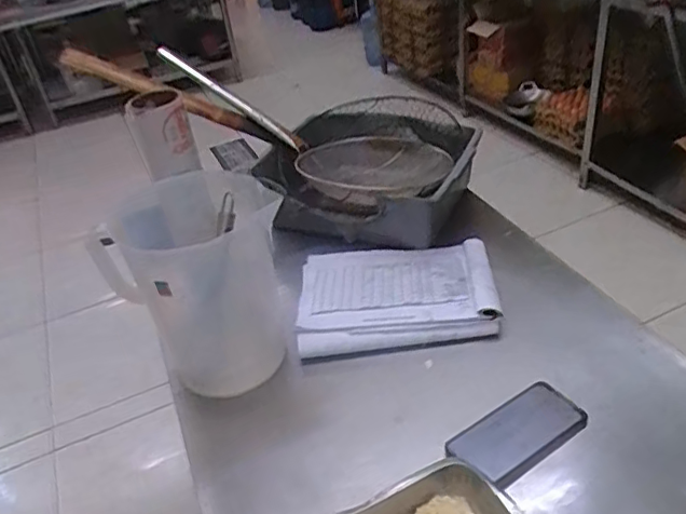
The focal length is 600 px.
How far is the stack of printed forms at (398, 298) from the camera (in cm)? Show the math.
Edge pixels: (296, 317), (498, 293)
True size across the line of sight ~ 32.9 cm
Apparent size = sqrt((498 - 296)**2 + (317 - 293)**2) = 203 px
Distance from the camera = focal length * true size / apparent size = 600 * 32.9 / 203 = 97.2 cm
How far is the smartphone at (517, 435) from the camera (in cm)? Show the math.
Edge pixels: (445, 451), (587, 417)
True size across the line of sight ~ 17.9 cm
Apparent size = sqrt((587 - 445)**2 + (451 - 417)**2) = 146 px
Distance from the camera = focal length * true size / apparent size = 600 * 17.9 / 146 = 73.6 cm
